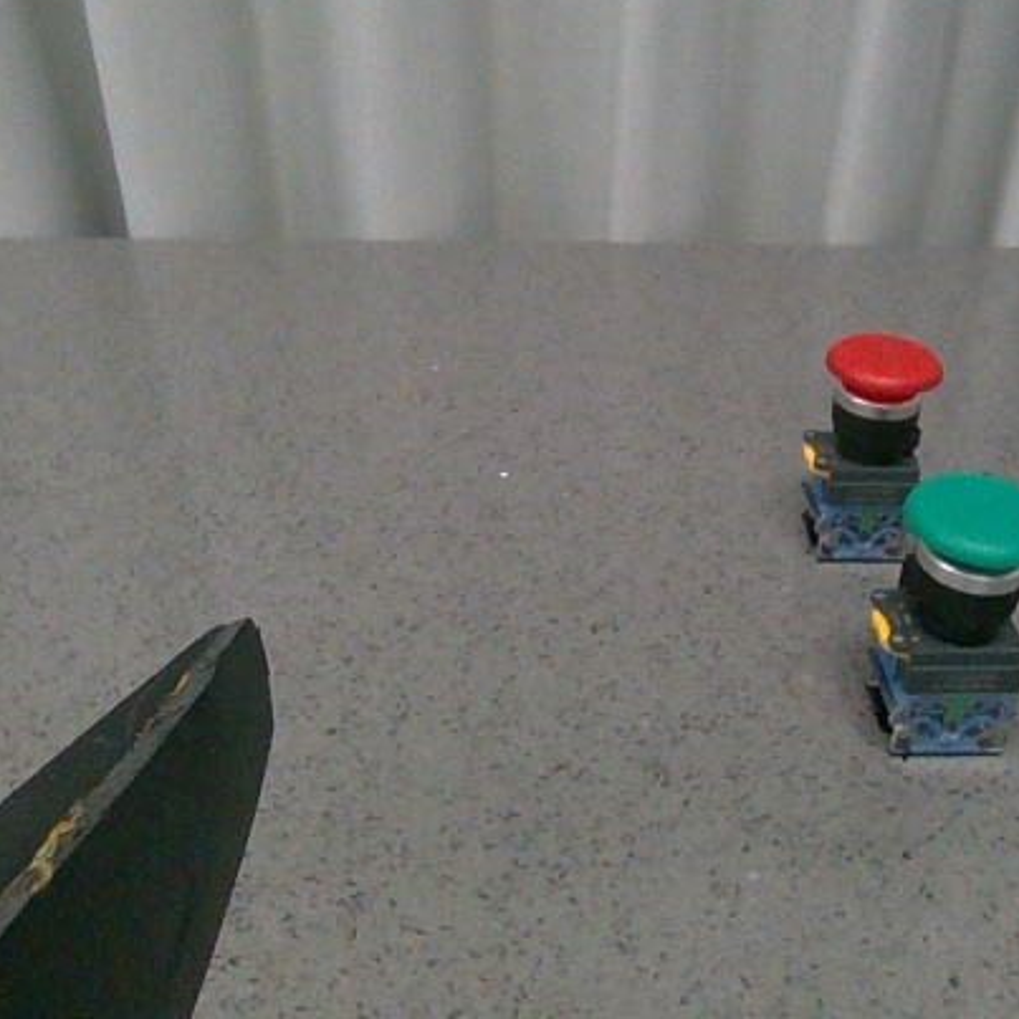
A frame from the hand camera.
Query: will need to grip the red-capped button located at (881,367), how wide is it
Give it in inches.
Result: About 1.5in.
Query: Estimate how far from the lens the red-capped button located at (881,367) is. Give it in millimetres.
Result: About 338mm.
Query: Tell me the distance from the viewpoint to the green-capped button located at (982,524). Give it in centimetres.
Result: About 25.9cm.
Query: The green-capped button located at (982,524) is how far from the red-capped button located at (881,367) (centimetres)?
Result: About 9.1cm.
